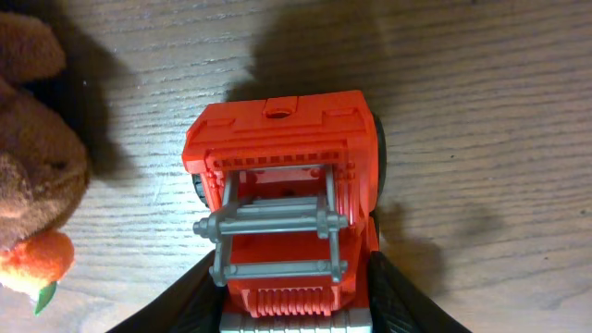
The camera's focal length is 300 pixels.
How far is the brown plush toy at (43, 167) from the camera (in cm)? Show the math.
True size ≈ 10.6 cm
Endpoints: (43, 24), (43, 305)
Apparent size = 305 - 24 = 281 px
Depth = focal length · true size / apparent size = 300 · 10.6 / 281 = 11.3 cm
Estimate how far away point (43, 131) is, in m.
0.106
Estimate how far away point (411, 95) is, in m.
0.115
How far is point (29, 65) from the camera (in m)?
0.106
